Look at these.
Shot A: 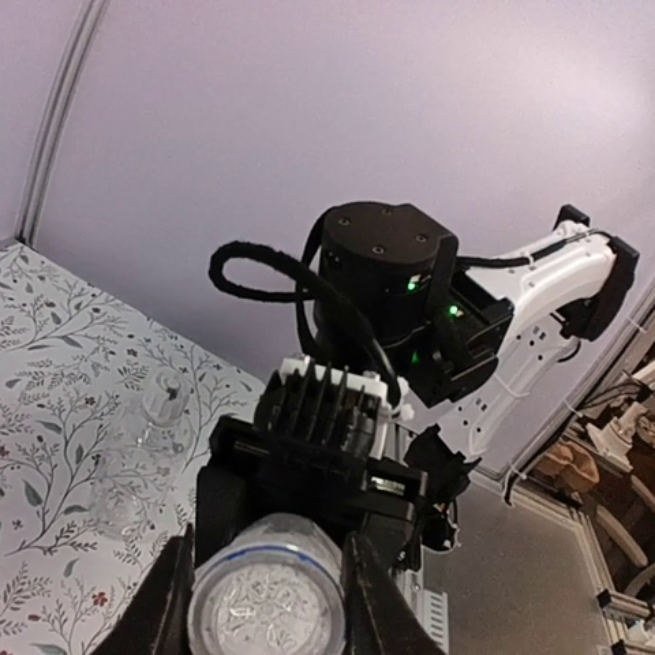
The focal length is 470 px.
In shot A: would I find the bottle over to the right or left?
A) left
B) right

A

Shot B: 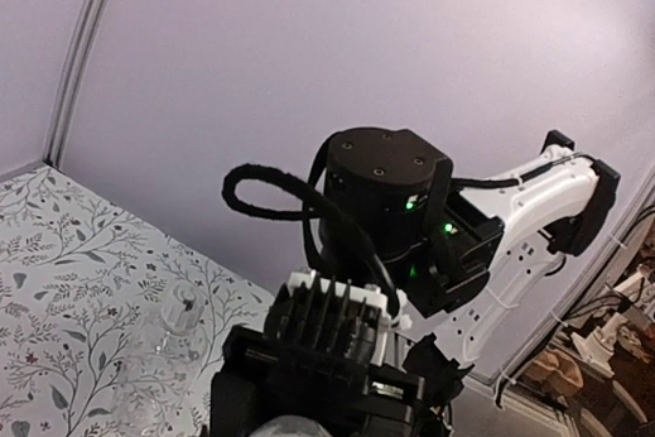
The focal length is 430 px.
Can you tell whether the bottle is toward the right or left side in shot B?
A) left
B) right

A

